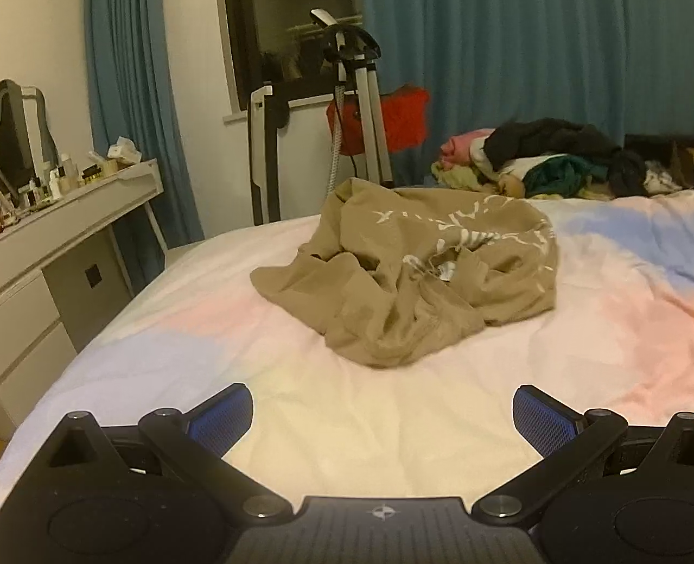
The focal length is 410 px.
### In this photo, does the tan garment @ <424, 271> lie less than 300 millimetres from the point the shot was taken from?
No.

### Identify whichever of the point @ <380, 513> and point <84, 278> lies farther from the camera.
Point <84, 278>.

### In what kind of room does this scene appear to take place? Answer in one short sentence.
It appears to be a bedroom.

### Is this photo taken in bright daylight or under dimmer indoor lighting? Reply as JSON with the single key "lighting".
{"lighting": "dimmer indoor lighting"}

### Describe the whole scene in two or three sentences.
A crumpled tan garment with white lettering lies on a bed with a pastel cover, with the gripper's two jaws open in the foreground. A pile of assorted clothes sits at the far right of the bed, in front of blue curtains. On the left is a white dressing table with a mirror and small bottles, and an upright frame with a red item hanging from it stands near the window.

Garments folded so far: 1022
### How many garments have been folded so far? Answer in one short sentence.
So far, 1022 garments have been folded.

